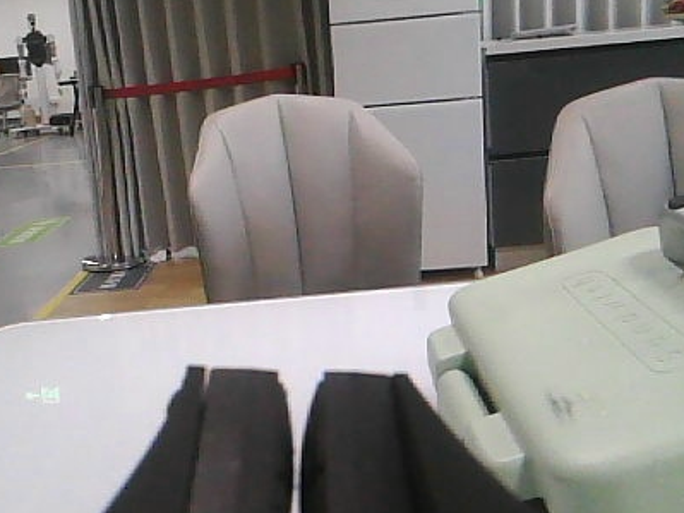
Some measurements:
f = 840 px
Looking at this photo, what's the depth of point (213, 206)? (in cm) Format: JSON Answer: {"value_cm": 163.7}
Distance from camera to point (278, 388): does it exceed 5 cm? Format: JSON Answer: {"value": true}
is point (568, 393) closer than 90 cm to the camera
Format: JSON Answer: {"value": true}
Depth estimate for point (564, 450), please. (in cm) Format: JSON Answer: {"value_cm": 36.8}
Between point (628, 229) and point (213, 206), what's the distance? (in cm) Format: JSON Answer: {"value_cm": 75.9}
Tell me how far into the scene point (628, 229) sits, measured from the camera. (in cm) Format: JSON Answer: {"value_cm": 139.3}
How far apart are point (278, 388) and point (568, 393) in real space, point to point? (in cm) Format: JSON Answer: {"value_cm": 32.1}
